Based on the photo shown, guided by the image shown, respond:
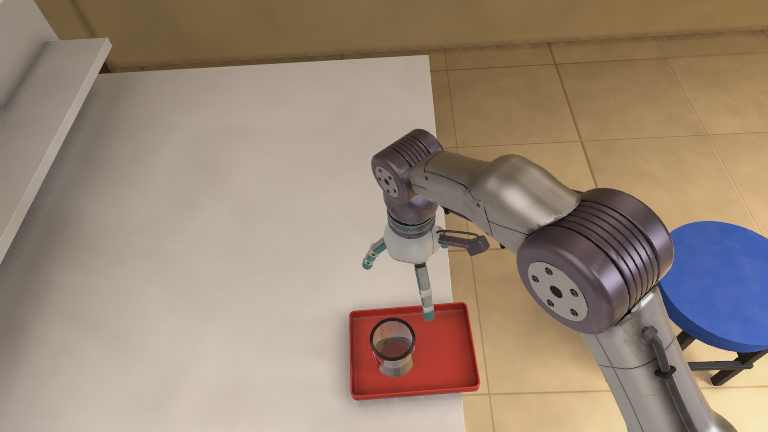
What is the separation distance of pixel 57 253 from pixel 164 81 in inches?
22.75

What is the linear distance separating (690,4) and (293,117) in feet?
8.383

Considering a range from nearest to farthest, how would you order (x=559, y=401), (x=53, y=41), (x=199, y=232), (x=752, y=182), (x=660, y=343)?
(x=660, y=343), (x=199, y=232), (x=53, y=41), (x=559, y=401), (x=752, y=182)

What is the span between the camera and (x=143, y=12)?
2.786m

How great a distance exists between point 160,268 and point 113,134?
0.474m

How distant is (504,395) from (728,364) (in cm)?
70.4

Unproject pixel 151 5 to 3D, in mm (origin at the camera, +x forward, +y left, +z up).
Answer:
(2754, 1254, 1135)

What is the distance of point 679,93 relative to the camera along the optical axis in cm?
263.8

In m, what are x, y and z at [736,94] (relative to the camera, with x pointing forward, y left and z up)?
(2.607, -1.800, 0.620)

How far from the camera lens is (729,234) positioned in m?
1.533

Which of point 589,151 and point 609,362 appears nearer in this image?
point 609,362

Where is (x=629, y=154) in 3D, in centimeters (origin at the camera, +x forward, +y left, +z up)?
(241.2, -116.0, 29.0)

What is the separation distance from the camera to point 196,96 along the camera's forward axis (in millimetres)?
1395

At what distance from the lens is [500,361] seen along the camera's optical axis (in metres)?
1.859

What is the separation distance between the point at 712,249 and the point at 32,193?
5.688 ft

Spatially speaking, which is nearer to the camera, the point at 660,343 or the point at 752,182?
the point at 660,343

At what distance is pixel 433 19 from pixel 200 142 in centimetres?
193.9

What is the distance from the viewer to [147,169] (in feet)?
4.072

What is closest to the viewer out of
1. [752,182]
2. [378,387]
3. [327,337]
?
[378,387]

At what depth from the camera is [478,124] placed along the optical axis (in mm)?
2594

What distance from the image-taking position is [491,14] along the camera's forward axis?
2.813 meters

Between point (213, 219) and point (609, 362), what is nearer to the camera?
point (609, 362)

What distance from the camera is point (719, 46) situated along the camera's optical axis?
284.2 cm
